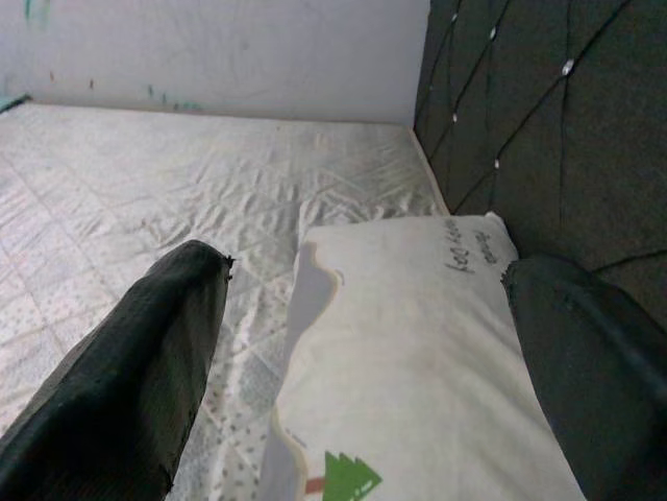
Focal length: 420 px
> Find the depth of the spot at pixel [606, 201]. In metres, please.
0.429 metres
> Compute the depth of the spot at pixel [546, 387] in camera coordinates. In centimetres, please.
8.6 centimetres
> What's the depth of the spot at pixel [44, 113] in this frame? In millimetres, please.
1304 millimetres
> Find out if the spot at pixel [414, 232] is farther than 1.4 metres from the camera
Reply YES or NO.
NO
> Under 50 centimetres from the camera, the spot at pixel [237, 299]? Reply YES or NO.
NO
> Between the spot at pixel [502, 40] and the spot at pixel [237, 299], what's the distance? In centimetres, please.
59.4 centimetres
